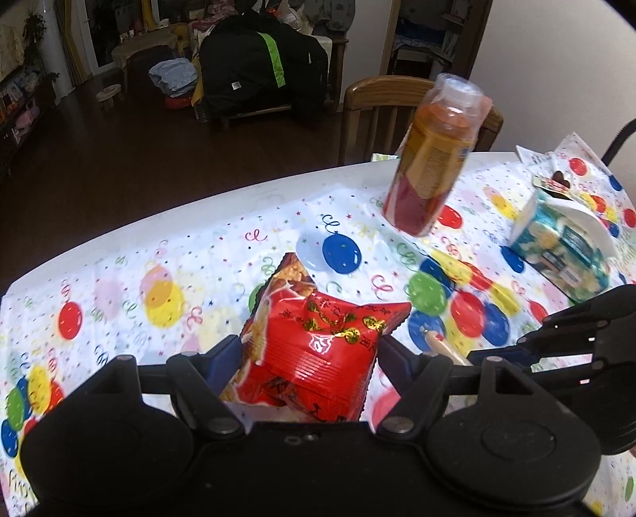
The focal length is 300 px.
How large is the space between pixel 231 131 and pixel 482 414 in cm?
186.8

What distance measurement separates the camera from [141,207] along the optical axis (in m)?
1.275

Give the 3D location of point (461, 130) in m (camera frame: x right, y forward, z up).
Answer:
(0.135, 0.222, 0.127)

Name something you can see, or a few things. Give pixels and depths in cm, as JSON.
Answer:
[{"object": "tall orange drink bottle", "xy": [433, 155], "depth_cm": 24.5}, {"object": "wooden chair", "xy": [391, 91], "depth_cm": 57.9}, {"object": "red foil snack bag", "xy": [318, 342], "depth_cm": 13.0}]

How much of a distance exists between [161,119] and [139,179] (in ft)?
2.273

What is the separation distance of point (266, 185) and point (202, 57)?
4.482ft

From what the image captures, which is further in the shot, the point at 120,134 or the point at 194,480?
the point at 120,134

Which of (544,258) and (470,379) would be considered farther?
(544,258)

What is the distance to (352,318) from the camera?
0.141m

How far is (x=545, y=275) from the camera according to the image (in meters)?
0.312

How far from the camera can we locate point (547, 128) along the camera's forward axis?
23.96 inches

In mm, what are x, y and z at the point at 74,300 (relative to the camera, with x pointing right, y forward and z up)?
(-275, 260, -34)

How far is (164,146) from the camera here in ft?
5.062

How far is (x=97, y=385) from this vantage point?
6.6cm

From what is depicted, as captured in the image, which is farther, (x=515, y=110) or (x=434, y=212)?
(x=515, y=110)

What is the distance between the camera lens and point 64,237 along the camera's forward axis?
1.158 m

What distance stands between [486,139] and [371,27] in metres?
1.384

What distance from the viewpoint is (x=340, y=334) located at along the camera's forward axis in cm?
13.3
